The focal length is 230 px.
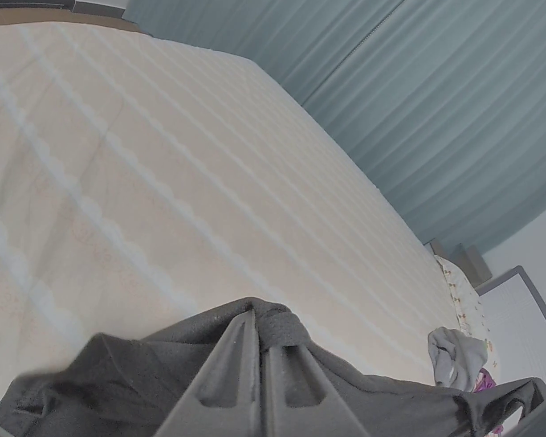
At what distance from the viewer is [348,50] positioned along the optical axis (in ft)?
3.44

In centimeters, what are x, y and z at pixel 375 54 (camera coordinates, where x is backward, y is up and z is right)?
(-101.8, 88.0, 57.1)

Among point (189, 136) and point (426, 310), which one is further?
point (426, 310)

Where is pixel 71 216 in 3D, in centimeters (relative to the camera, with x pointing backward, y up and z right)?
(-14.6, -0.1, -16.0)

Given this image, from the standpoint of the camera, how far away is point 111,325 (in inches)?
5.16

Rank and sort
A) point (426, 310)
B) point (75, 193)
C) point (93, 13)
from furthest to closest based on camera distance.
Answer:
point (93, 13), point (426, 310), point (75, 193)

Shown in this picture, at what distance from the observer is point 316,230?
0.40 meters

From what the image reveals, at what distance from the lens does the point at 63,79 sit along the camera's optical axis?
0.19 m

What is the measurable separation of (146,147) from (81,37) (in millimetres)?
296

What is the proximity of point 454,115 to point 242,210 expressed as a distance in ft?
4.69

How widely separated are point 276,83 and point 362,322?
1.02 meters

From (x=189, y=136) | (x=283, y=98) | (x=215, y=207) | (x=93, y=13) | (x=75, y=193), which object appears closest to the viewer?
(x=75, y=193)

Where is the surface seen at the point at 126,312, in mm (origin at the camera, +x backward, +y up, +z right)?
(-143, -70, -105)

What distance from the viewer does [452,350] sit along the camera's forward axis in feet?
1.47

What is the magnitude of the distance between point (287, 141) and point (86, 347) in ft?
1.85

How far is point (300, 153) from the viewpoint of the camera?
0.58 meters

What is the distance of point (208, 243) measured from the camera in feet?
0.76

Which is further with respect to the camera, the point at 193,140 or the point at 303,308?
the point at 193,140

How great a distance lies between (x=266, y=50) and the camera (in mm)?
1170

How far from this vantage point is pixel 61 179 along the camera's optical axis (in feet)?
0.49

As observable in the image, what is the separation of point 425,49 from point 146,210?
58.62 inches

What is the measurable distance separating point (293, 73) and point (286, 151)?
976mm
